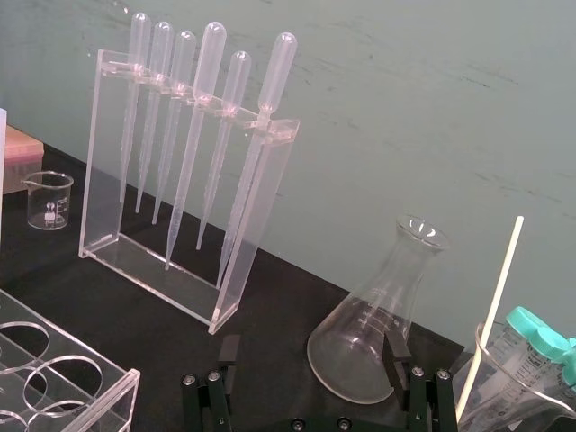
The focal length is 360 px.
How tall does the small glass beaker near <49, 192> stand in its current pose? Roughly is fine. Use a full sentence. In this pose, the height of the small glass beaker near <49, 192> is 48 millimeters.
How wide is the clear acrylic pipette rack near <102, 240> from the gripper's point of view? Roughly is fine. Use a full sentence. Side to side, the width of the clear acrylic pipette rack near <102, 240> is about 159 millimeters.
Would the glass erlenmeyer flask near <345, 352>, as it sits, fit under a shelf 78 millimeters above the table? No.
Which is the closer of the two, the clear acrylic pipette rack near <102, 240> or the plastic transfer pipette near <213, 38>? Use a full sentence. Between the plastic transfer pipette near <213, 38> and the clear acrylic pipette rack near <102, 240>, the nearer to the camera turns out to be the plastic transfer pipette.
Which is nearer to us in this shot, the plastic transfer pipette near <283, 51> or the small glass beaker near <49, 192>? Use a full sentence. The plastic transfer pipette near <283, 51> and the small glass beaker near <49, 192> differ in depth, and the closer of them is the plastic transfer pipette.
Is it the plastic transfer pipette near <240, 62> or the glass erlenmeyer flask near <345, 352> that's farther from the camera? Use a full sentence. Between the plastic transfer pipette near <240, 62> and the glass erlenmeyer flask near <345, 352>, the object deeper in the scene is the glass erlenmeyer flask.
